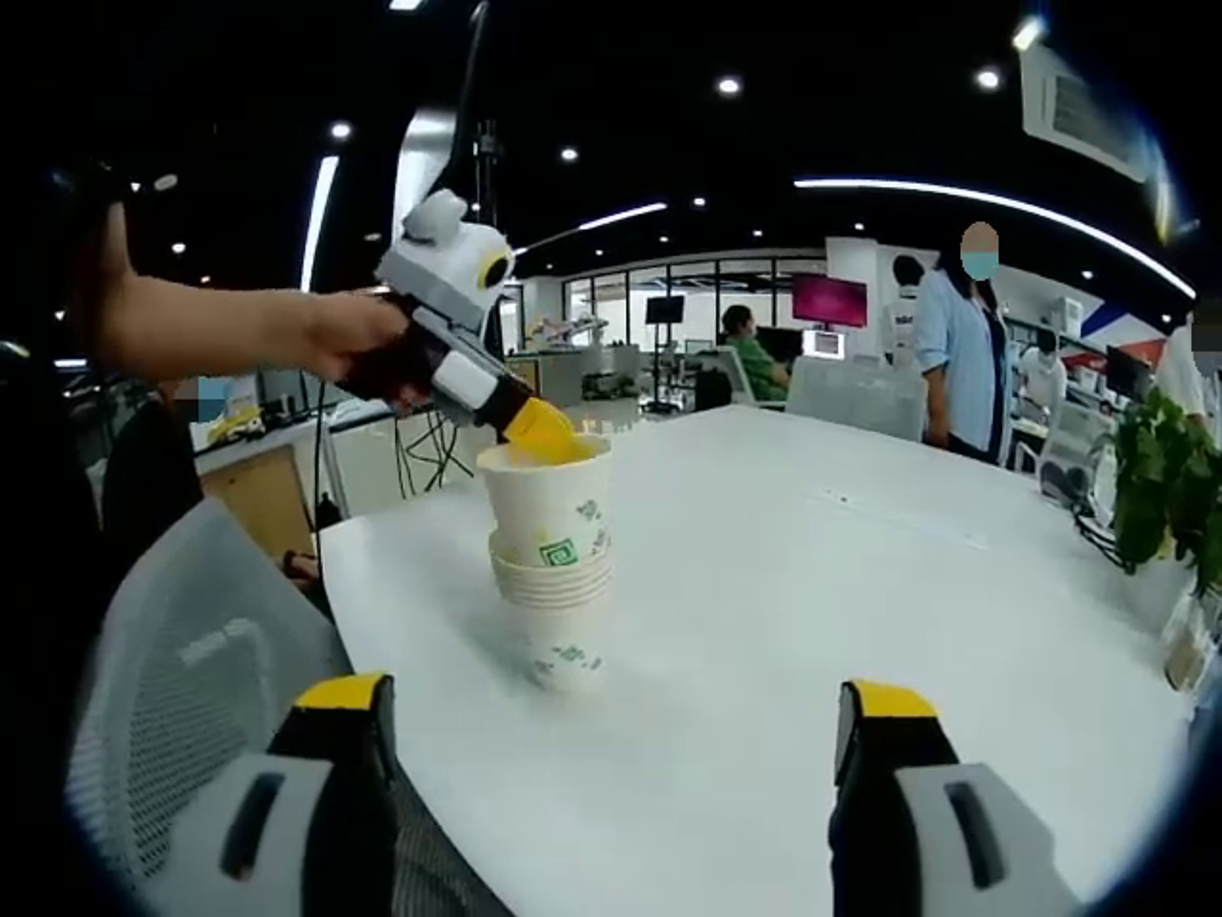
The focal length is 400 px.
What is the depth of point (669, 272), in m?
5.00
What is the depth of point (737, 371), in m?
2.04
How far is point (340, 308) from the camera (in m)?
0.19
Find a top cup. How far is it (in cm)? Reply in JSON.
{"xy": [548, 507], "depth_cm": 18.6}
